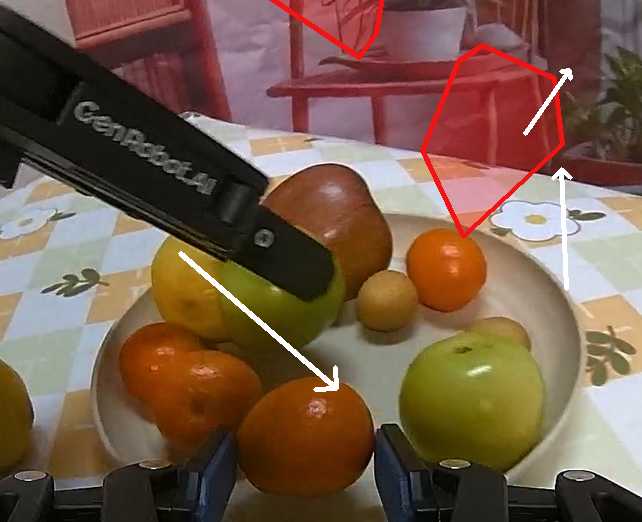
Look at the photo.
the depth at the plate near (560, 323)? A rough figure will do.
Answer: The camera is 21 cm from the plate near (560, 323).
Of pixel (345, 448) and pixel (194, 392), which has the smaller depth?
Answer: Pixel (345, 448), I think.
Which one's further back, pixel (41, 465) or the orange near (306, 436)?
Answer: It would be pixel (41, 465).
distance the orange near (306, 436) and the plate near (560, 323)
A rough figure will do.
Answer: Around 13 cm, point to point.
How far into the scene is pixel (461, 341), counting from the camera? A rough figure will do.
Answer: 18 cm.
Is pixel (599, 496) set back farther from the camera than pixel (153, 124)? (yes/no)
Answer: no
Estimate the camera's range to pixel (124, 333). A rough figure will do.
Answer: Depth: 24 cm.
